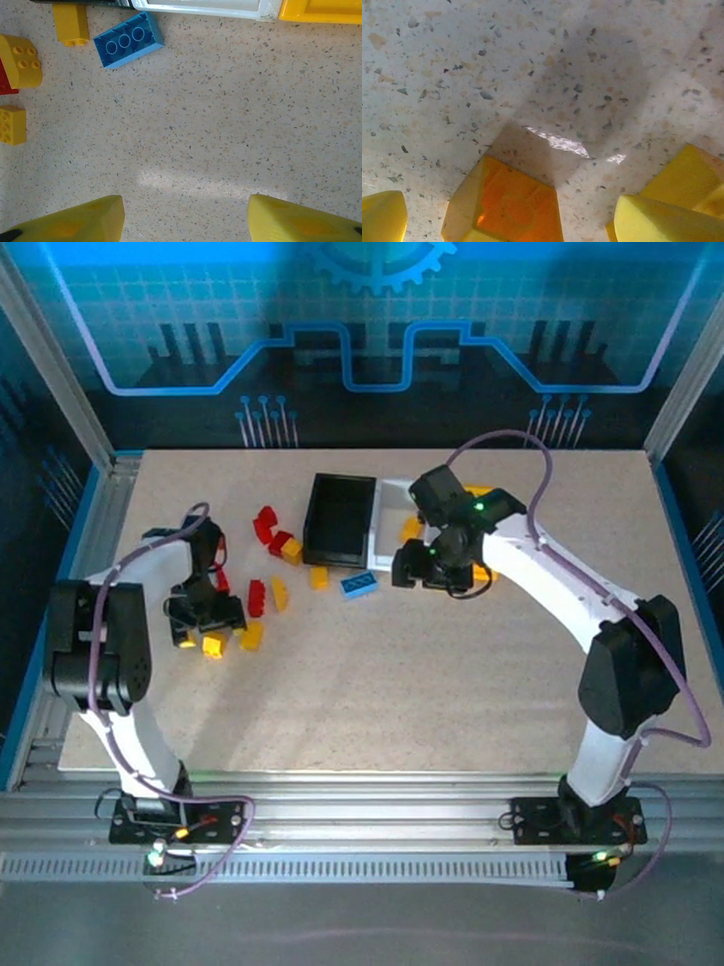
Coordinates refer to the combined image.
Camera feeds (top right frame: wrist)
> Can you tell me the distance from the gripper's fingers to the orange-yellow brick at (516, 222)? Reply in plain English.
From the fingertips, the distance to the orange-yellow brick at (516, 222) comes to 0.8 cm.
